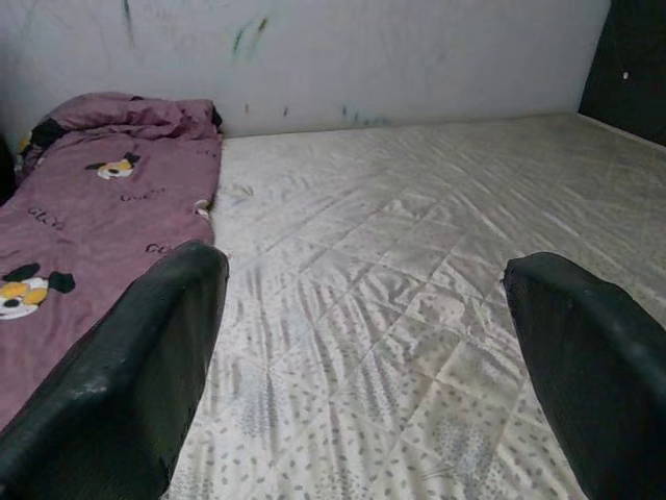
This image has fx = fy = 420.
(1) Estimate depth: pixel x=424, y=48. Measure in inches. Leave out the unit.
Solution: 51
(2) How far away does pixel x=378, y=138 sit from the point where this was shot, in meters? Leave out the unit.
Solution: 1.28
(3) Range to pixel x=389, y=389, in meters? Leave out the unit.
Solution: 0.53
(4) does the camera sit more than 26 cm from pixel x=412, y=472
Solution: Yes
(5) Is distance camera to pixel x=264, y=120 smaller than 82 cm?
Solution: No
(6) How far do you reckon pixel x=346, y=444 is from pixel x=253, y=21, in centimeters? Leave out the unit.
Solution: 112
